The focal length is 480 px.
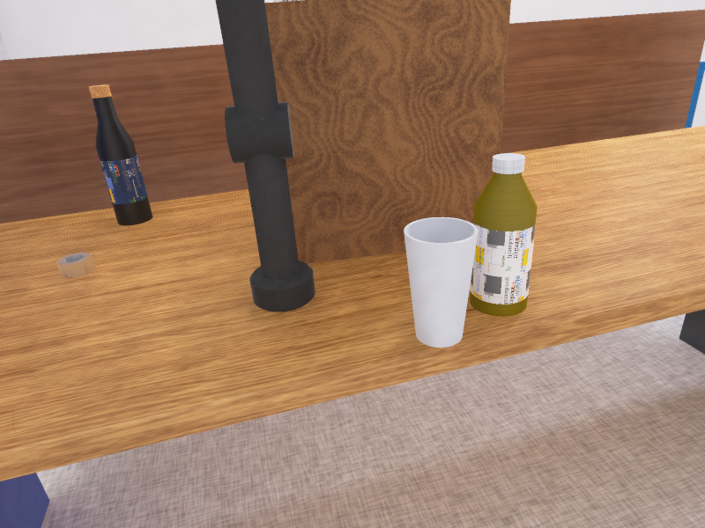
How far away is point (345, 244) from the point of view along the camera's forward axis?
0.654 metres

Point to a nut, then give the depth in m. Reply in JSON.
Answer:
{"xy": [76, 265], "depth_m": 0.663}

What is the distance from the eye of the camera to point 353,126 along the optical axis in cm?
59.0

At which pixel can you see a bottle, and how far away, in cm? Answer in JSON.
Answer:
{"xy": [503, 239], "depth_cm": 47.1}

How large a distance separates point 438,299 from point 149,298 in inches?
14.43

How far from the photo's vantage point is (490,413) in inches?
54.01

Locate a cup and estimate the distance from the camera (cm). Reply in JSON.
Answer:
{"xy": [440, 276], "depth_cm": 42.4}

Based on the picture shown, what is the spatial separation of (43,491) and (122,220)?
31.33 inches

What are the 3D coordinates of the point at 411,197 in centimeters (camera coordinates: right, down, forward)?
(7.8, -8.9, 64.0)

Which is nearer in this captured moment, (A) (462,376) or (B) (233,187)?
(B) (233,187)

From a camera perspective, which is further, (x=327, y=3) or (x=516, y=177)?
(x=327, y=3)

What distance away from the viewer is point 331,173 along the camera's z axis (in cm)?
61.0

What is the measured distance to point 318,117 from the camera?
1.900ft

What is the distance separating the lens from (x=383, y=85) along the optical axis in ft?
1.887

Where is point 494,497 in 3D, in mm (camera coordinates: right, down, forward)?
(334, 549, 1126)

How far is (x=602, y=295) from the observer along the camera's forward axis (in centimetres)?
53.3

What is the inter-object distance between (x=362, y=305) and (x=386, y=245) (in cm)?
14.3

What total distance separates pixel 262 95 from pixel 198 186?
76.4 cm

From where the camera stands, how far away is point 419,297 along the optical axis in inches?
17.59

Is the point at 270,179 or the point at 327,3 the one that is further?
the point at 327,3
